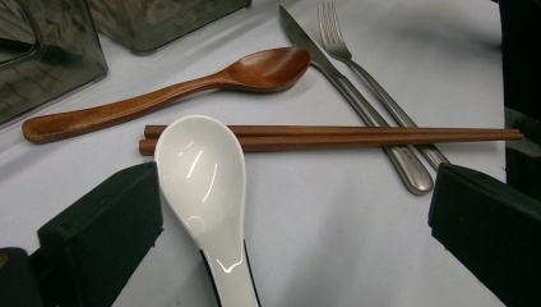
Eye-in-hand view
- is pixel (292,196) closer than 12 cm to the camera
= No.
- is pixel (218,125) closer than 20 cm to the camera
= Yes.
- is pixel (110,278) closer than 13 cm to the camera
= Yes.
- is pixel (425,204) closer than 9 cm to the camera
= No.
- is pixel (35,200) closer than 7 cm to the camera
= No.
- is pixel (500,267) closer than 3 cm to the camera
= No.
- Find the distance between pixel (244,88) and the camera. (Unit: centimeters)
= 19.1
